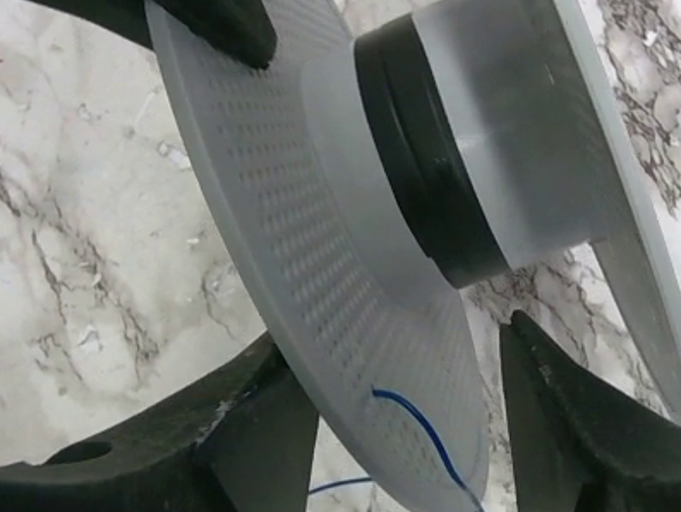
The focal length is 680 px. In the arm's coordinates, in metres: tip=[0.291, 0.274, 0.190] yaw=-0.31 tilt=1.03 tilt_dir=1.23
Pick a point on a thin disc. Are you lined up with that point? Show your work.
Thin disc: at (637, 234)
Going straight down, the gripper lands at: (415, 330)
Error right in the image ~ 0.036 m
Error up in the image ~ 0.013 m
Image right, in the arm's axes = (cos(yaw), sin(yaw)) = (cos(-0.31), sin(-0.31)) = (0.952, -0.305)
Image up, in the arm's axes = (-sin(yaw), cos(yaw)) = (0.305, 0.952)
Move = error right * image right + error up * image up = 0.036 * (0.952, -0.305) + 0.013 * (0.305, 0.952) = (0.038, 0.001) m
Target = tip + move = (0.291, 0.274) + (0.038, 0.001) = (0.329, 0.275) m
Length of the move = sqrt(0.038**2 + 0.001**2) = 0.038 m
Lined up (within 0.02 m)? 0.038 >= 0.02, so no
